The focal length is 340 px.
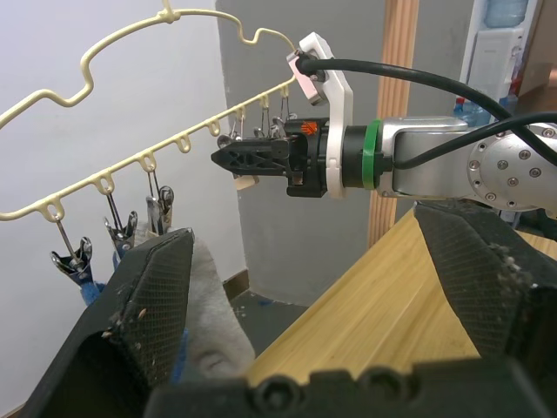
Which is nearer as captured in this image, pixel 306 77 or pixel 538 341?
pixel 538 341

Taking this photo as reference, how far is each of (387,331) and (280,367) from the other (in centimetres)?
13.6

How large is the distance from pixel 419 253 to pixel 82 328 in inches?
20.91

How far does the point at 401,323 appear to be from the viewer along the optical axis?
1.347ft

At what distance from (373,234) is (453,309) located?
0.529 metres

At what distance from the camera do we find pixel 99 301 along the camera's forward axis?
67mm

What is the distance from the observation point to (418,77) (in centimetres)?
18.0

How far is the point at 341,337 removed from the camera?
15.59 inches

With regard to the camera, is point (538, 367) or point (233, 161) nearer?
point (538, 367)

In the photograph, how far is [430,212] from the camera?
0.323ft

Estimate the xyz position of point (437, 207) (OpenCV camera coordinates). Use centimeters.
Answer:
(4.3, 0.0, 9.4)

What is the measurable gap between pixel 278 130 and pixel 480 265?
0.676ft

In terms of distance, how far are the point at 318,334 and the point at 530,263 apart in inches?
14.18

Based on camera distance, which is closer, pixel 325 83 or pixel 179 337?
pixel 179 337

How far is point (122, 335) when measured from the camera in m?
0.062

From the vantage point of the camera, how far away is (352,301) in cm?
44.7

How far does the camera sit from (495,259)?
0.221 feet

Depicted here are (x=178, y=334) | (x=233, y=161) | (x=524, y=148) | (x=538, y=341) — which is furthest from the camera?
(x=233, y=161)

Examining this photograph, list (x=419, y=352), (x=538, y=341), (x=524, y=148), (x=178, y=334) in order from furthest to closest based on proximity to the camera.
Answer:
(x=419, y=352)
(x=524, y=148)
(x=178, y=334)
(x=538, y=341)

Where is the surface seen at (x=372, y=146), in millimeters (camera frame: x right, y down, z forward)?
(57, -38, 213)

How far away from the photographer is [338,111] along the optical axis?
22.2 cm

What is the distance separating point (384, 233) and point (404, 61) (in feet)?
0.913

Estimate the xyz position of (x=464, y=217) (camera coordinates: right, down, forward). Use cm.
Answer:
(4.3, 0.2, 8.1)
